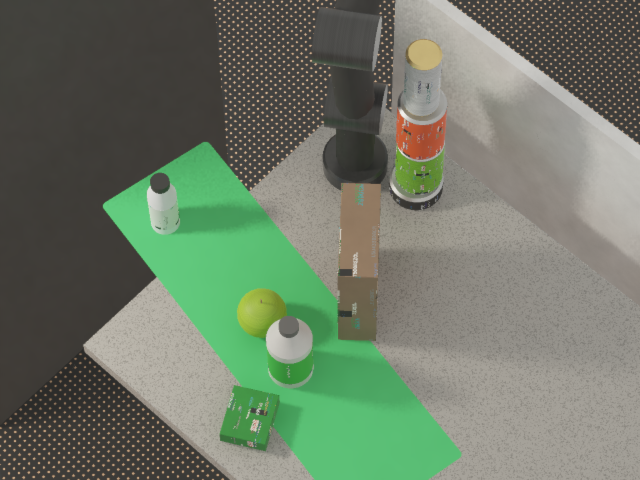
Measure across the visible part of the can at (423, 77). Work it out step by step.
Physical size: about 5.2 cm
Edge pixels: (404, 76), (440, 78)
Apparent size = sqrt((440 - 404)^2 + (78 - 76)^2) = 36 px
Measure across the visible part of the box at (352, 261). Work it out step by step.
Physical size: about 5.8 cm
Edge pixels: (338, 261), (378, 262)
Apparent size = sqrt((378 - 338)^2 + (262 - 261)^2) = 40 px
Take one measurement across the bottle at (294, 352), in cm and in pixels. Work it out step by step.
Physical size: about 6.7 cm
Edge pixels: (267, 352), (312, 352)
Apparent size = 312 - 267 = 45 px
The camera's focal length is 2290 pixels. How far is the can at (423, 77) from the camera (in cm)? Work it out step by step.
Distance from the camera = focal length * physical size / apparent size = 2290 * 5.2 / 36 = 330.8 cm
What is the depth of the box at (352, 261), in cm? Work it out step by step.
Distance from the camera = focal length * physical size / apparent size = 2290 * 5.8 / 40 = 332.1 cm
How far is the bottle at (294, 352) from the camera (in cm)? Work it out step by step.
Distance from the camera = focal length * physical size / apparent size = 2290 * 6.7 / 45 = 341.0 cm
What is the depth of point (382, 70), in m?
4.720
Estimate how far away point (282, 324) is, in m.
3.337
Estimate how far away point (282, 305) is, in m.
3.455
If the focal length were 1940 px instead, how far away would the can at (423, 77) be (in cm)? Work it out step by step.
Distance from the camera = focal length * physical size / apparent size = 1940 * 5.2 / 36 = 280.2 cm
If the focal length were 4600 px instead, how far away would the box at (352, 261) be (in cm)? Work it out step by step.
Distance from the camera = focal length * physical size / apparent size = 4600 * 5.8 / 40 = 667.0 cm
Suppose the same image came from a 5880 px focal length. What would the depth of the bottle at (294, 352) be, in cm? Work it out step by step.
Distance from the camera = focal length * physical size / apparent size = 5880 * 6.7 / 45 = 875.5 cm
